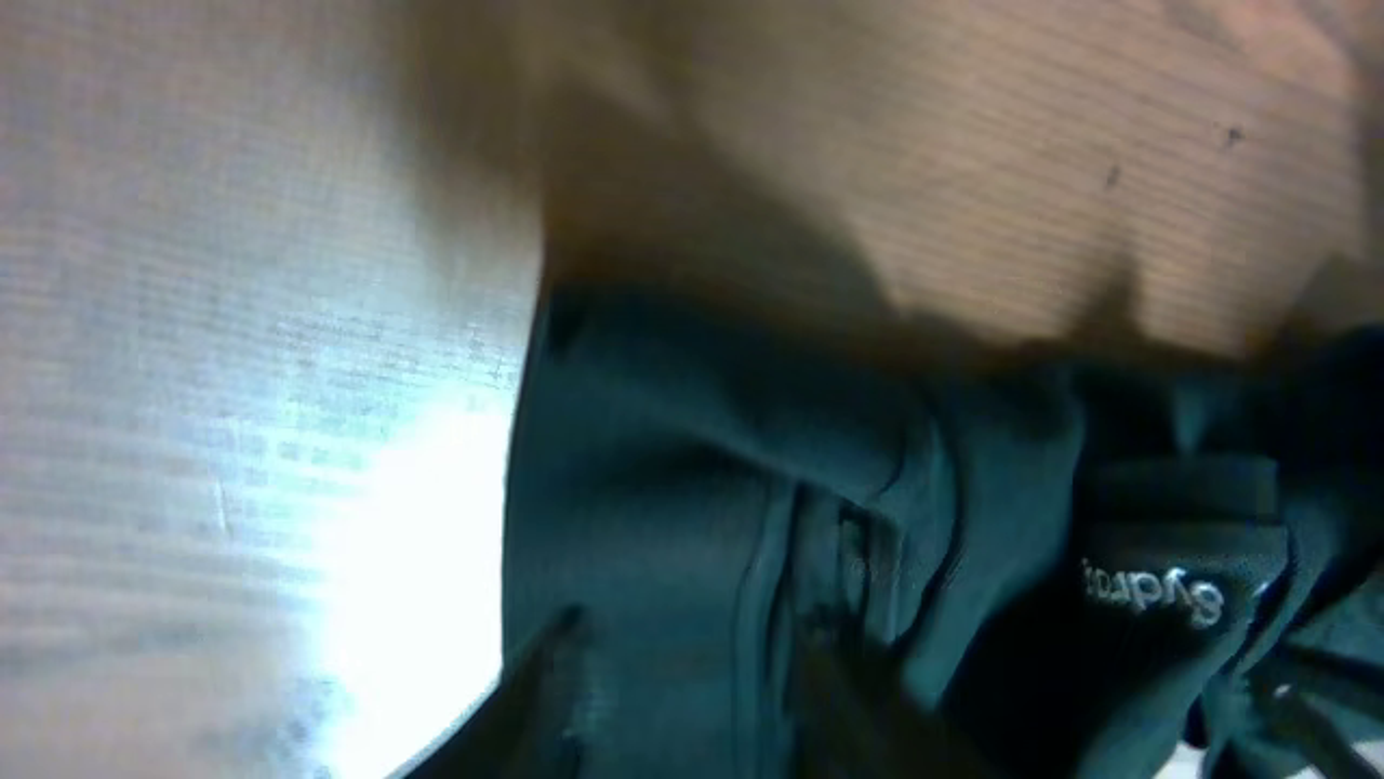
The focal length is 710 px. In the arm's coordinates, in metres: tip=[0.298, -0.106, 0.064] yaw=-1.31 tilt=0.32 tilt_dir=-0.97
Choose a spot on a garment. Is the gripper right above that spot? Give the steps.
Garment: at (1065, 544)
Where the gripper would land: (600, 438)
Gap right in the image: about 0.132 m
Gap up in the image: about -0.046 m
Image right, in the arm's axes = (cos(yaw), sin(yaw)) = (cos(-1.31), sin(-1.31)) = (0.258, -0.966)
Image up, in the arm's axes = (-sin(yaw), cos(yaw)) = (0.966, 0.258)
Move = gap right * image right + gap up * image up = 0.132 * (0.258, -0.966) + (-0.046) * (0.966, 0.258) = (-0.010, -0.139) m
Target = tip + move = (0.298, -0.106) + (-0.010, -0.139) = (0.288, -0.245) m
Length of the move = sqrt((-0.010)^2 + (-0.139)^2) = 0.139 m
Lined up (within 0.02 m)? 0.139 >= 0.02, so no
